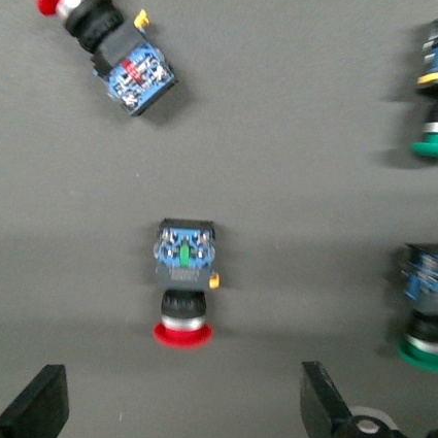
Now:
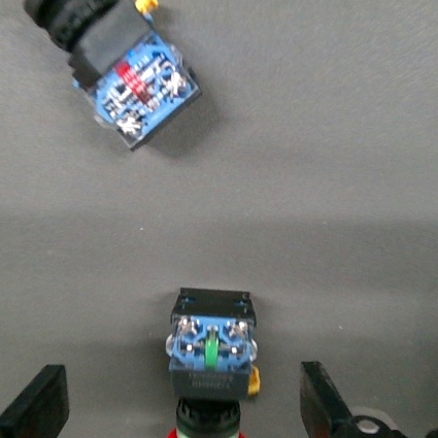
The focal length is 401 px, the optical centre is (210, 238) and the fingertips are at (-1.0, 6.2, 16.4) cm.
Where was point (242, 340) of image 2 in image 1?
[205, 246]
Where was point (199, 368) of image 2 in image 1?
[176, 266]
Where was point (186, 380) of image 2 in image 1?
[166, 275]
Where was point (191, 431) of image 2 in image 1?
[171, 312]
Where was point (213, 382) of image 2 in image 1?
[186, 276]
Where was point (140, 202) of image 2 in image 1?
[136, 156]
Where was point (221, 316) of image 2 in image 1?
[190, 228]
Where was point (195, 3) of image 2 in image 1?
[173, 21]
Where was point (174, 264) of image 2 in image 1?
[160, 200]
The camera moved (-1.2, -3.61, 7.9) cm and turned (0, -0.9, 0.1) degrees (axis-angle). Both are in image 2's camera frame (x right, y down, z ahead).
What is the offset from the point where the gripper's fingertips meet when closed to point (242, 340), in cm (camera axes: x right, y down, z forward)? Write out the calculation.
In image 1: (205, 246)
Lens distortion: small
With the camera's turn undone = (205, 246) rotated by (0, 0.9, -0.1) degrees = (211, 246)
Shift in y = 246 - 340 = -94 px
Pixels from centre = 246 - 238 = 8 px
Depth = (focal length * move down - pixels from centre * move ahead) / shift = (401 * (-3.61) - 8 * 7.9) / (-94) = (-1447.61 - 63.2) / (-94) = -1510.81 / (-94) = 16.1 cm
Right of the camera = (x - centre x) * depth / focal length = (242 - 210) * 16.1 / 401 = 1.3 cm
Down from the camera = (y - centre y) * depth / focal length = (340 - 238) * 16.1 / 401 = 4.1 cm
From the fingertips = (right, down, depth) - fingertips = (1.3, 4.1, 16.1) - (-1.0, 6.2, 16.4) = (2.3, -2.1, -0.3) cm
Between the fingers? no
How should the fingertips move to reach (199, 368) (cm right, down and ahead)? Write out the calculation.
In image 1: (176, 266)
Lens distortion: small
With the camera's turn undone = (176, 266) rotated by (0, 0.9, -0.1) degrees = (182, 266)
Shift in y = 266 - 368 = -102 px
Pixels from centre = 266 - 238 = 28 px
Depth = (focal length * move down - pixels from centre * move ahead) / shift = (401 * (-3.61) - 28 * 7.9) / (-102) = (-1447.61 - 221.2) / (-102) = -1668.81 / (-102) = 16.4 cm
Right of the camera = (x - centre x) * depth / focal length = (199 - 210) * 16.4 / 401 = -0.4 cm
Down from the camera = (y - centre y) * depth / focal length = (368 - 238) * 16.4 / 401 = 5.3 cm
From the fingertips = (right, down, depth) - fingertips = (-0.4, 5.3, 16.4) - (-1.0, 6.2, 16.4) = (0.6, -0.9, 0.0) cm
Between the fingers? yes
